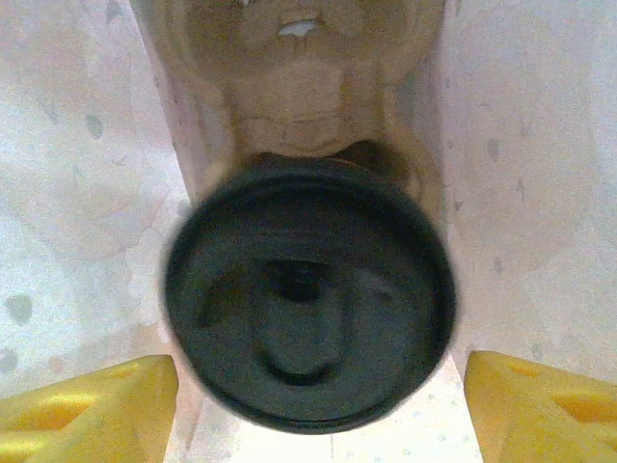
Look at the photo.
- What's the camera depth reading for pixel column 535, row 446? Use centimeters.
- Approx. 6 centimetres.
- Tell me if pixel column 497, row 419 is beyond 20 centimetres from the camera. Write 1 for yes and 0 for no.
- 0
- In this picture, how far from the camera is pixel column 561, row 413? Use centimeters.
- Approx. 6 centimetres.
